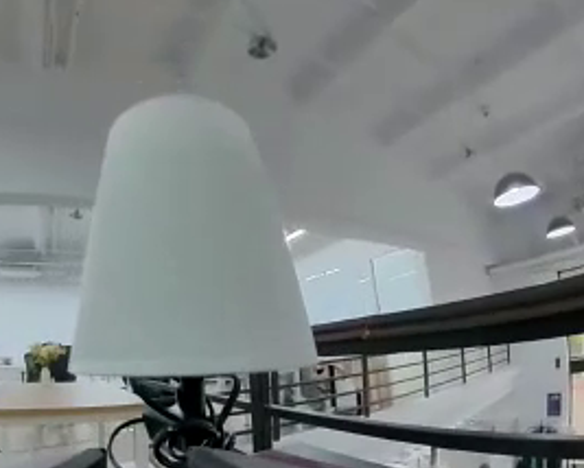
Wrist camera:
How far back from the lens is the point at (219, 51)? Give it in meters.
3.076 m

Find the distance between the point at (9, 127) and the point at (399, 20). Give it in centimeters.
373.5 cm

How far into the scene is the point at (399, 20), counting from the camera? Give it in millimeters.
3276 mm

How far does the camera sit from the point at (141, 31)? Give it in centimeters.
257.1 cm

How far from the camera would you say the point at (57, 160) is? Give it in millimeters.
2189 mm

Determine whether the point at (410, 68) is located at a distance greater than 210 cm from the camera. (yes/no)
yes

